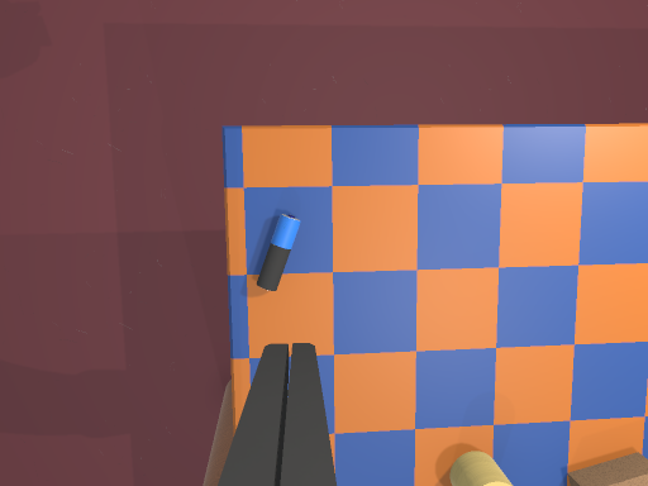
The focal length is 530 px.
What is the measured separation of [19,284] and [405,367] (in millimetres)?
853

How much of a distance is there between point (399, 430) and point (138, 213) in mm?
732

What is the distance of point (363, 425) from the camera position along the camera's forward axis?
384 millimetres

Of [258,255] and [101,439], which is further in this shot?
[101,439]

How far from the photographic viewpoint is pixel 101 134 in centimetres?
95.1

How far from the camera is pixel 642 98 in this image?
3.372ft

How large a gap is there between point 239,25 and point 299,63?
123 mm

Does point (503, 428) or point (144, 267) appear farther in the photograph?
point (144, 267)

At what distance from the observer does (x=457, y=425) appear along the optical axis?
1.282ft

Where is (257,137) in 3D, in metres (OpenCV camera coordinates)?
(-0.044, -0.069, 0.351)

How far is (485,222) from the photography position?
14.64 inches

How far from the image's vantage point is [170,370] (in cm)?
102.0

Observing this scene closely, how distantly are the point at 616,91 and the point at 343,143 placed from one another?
2.922 feet

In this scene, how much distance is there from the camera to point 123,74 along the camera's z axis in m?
0.94

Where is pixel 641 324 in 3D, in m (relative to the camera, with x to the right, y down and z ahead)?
(0.233, 0.060, 0.393)

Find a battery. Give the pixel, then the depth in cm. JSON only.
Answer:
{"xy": [279, 252], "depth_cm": 34.8}

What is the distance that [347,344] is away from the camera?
1.231 ft

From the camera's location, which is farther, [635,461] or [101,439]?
[101,439]
